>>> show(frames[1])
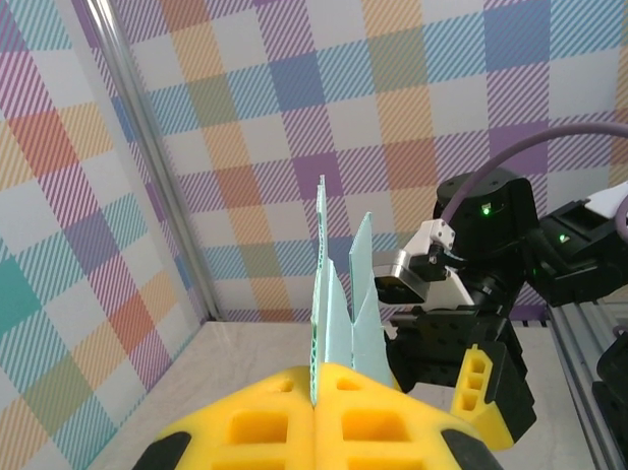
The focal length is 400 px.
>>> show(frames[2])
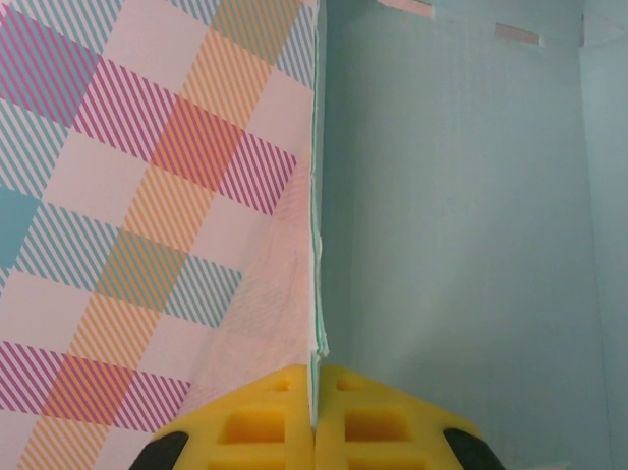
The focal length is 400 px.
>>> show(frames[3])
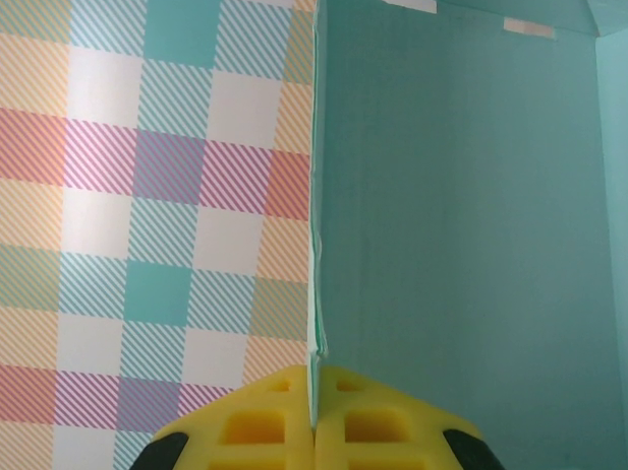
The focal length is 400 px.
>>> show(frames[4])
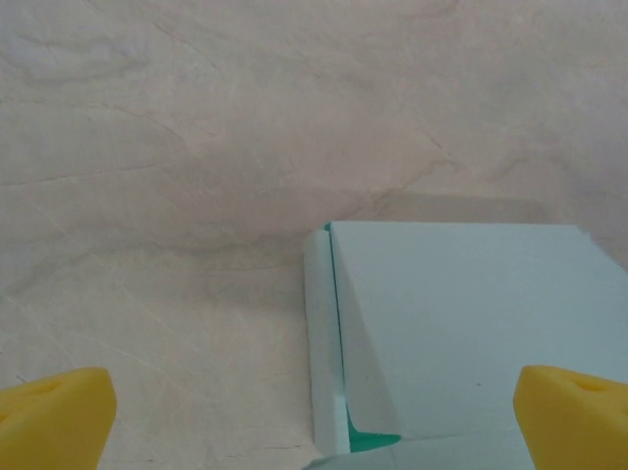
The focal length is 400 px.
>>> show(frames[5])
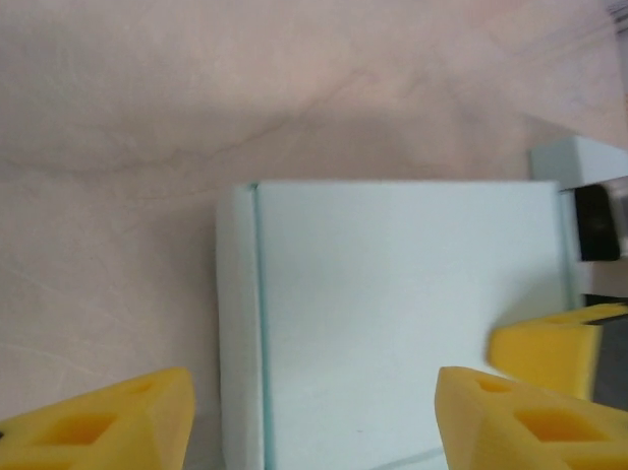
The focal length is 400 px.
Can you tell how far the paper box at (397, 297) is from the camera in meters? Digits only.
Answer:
0.147
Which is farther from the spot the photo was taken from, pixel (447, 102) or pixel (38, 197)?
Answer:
pixel (447, 102)
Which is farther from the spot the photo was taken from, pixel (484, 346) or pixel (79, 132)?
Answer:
pixel (484, 346)
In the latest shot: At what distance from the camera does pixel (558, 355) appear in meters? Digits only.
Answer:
0.151
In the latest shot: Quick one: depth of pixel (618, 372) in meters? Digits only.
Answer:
0.150
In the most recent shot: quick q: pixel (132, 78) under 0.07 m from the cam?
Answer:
No.
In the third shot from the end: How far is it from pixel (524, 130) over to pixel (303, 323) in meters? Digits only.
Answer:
0.463
